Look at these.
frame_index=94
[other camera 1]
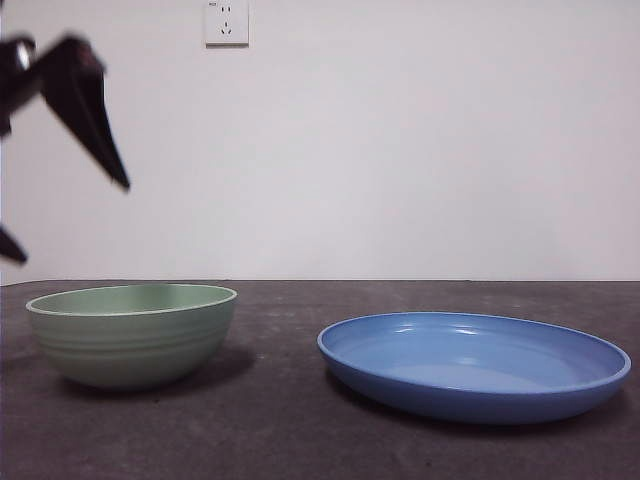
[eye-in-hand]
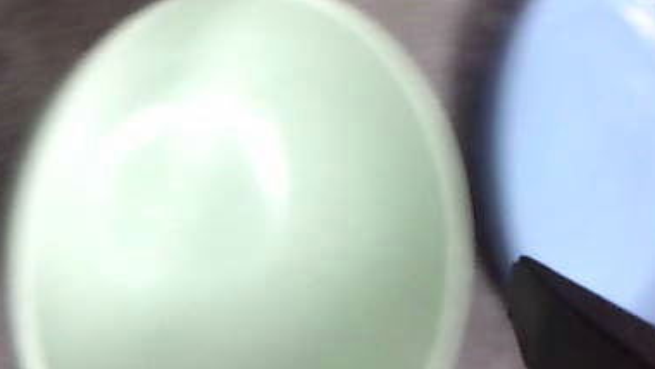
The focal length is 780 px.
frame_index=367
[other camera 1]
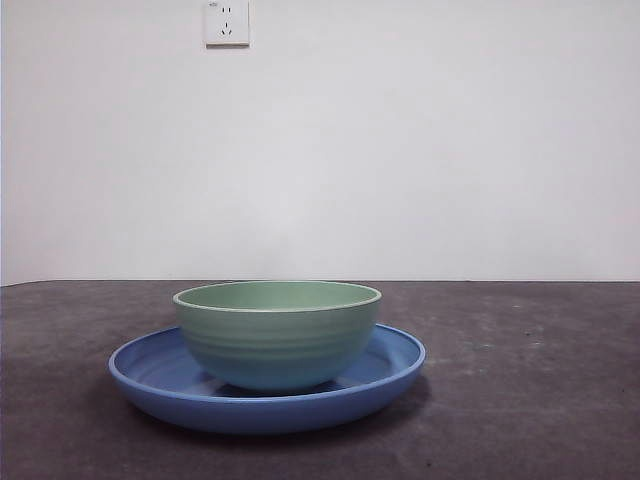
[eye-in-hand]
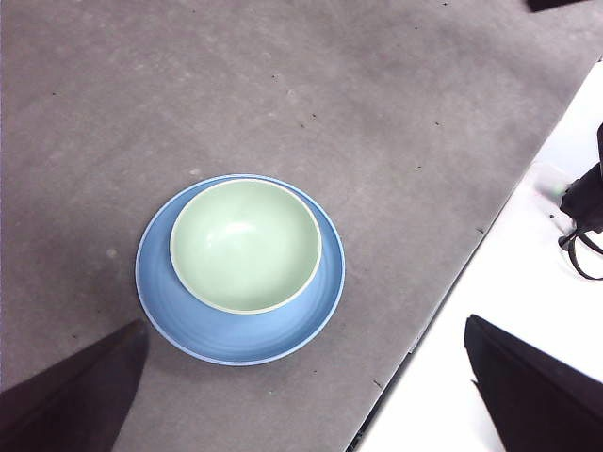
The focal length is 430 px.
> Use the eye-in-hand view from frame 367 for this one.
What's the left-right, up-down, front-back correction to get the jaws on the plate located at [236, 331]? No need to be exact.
7 cm left; 16 cm down; 23 cm forward
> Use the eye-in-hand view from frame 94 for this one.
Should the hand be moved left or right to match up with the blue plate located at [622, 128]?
right
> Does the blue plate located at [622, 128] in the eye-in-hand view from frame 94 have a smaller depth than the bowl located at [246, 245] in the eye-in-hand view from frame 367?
yes
